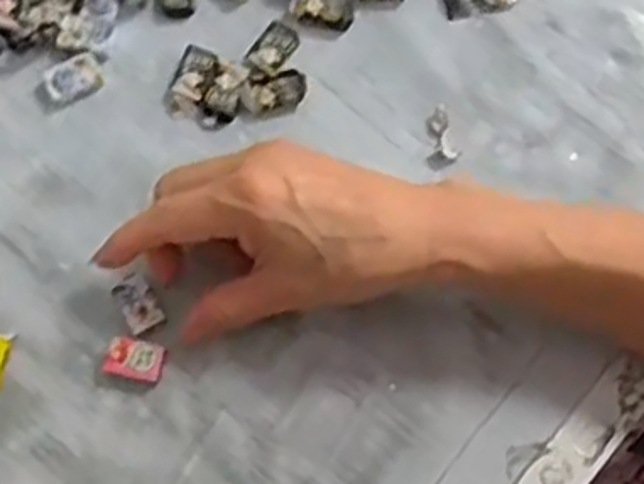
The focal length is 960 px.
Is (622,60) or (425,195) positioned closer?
(425,195)

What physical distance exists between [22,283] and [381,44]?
21.0 centimetres

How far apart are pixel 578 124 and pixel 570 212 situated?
8.0 centimetres

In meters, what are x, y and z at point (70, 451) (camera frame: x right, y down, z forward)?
(-0.114, 0.094, 0.430)

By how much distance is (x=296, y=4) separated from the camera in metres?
0.481

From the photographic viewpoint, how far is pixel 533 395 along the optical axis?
43.9 cm

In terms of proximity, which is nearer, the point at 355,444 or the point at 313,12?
the point at 355,444

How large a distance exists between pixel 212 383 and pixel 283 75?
152mm

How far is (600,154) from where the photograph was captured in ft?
1.534

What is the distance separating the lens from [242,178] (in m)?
0.393

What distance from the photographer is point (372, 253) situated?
1.269ft

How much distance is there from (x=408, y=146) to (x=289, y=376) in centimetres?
12.7

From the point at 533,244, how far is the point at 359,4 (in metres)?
0.165

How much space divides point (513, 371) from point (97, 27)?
0.263m

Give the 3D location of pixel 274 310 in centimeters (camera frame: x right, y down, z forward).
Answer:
(-2.1, 3.0, 41.8)

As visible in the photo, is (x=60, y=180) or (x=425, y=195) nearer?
(x=425, y=195)

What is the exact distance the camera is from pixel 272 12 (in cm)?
48.8

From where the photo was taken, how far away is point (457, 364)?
1.447 feet

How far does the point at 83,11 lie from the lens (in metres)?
0.480

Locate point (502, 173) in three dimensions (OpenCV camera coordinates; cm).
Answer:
(8.8, -3.3, 46.5)

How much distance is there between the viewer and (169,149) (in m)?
0.468
